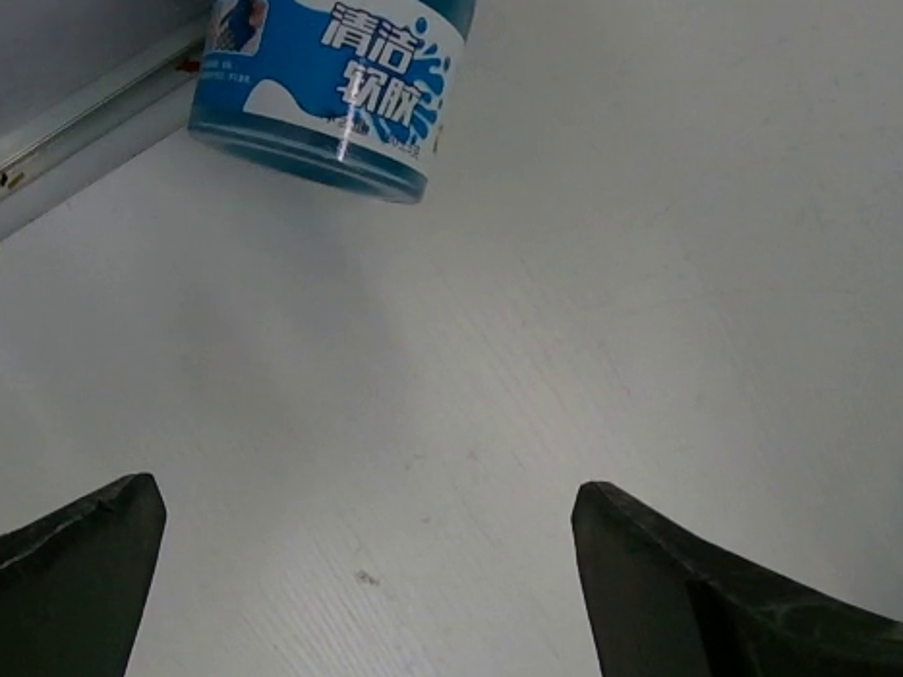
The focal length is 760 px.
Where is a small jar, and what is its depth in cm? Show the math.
Pixel: (335, 45)
Edges: (213, 14), (453, 74)
Apparent size = √((453 − 213)² + (74 − 14)²) = 247 px
True size ≈ 6.0 cm
Distance from the camera = focal length × true size ÷ apparent size = 760 × 6.0 ÷ 247 = 18.5 cm
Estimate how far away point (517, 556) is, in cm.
26.2
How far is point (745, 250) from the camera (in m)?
0.247
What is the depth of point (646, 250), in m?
0.245
